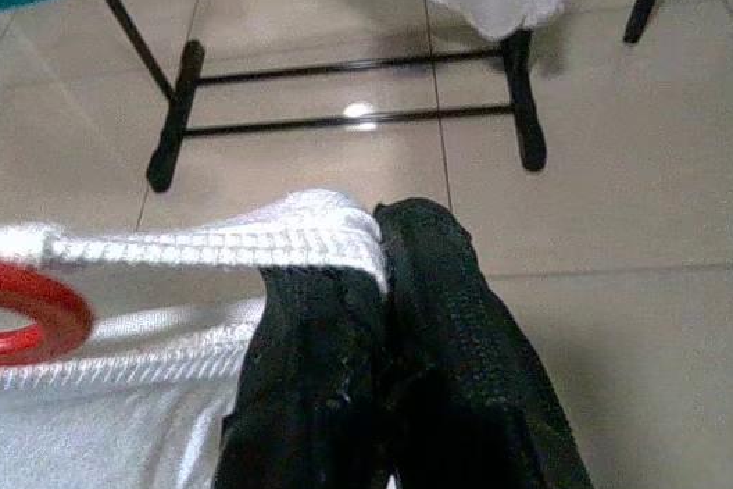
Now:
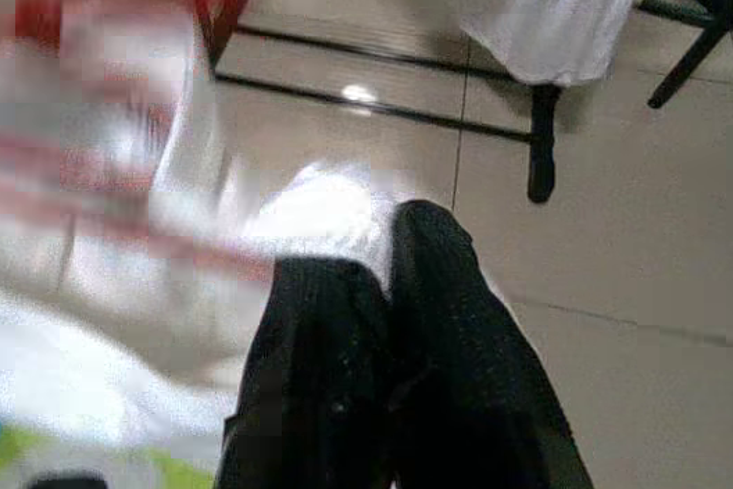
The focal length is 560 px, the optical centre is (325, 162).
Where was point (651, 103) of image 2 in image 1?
[626, 40]
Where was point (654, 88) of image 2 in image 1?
[625, 24]
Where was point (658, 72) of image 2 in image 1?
[625, 7]
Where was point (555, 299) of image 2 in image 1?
[578, 264]
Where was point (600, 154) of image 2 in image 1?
[587, 105]
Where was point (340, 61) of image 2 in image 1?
[307, 85]
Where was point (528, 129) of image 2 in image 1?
[507, 100]
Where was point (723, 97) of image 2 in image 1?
[700, 14]
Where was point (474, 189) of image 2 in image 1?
[467, 175]
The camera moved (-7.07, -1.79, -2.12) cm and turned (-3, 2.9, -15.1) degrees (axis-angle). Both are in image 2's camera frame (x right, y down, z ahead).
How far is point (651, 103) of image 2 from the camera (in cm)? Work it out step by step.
Same point in image 1: (626, 40)
Lens distortion: small
Corrected for the turn = (626, 40) rotated by (3, -2.9, 15.1) degrees = (618, 91)
Parallax in x = 618 - 651 = -33 px
Pixels from centre = 618 - 325 = 293 px
Depth = (focal length * move right - pixels from centre * move ahead) / parallax = (560 * (-7.07) - 293 * (-2.12)) / (-33) = (-3959.2 - (-621.16)) / (-33) = -3338.04 / (-33) = 101.2 cm
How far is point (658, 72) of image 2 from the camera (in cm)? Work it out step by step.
Same point in image 1: (625, 7)
Lens distortion: small
Corrected for the turn = (625, 7) rotated by (3, -2.9, 15.1) degrees = (626, 59)
Parallax in x = 626 - 658 = -32 px
Pixels from centre = 626 - 325 = 301 px
Depth = (focal length * move right - pixels from centre * move ahead) / parallax = (560 * (-7.07) - 301 * (-2.12)) / (-32) = (-3959.2 - (-638.12)) / (-32) = -3321.08 / (-32) = 103.8 cm
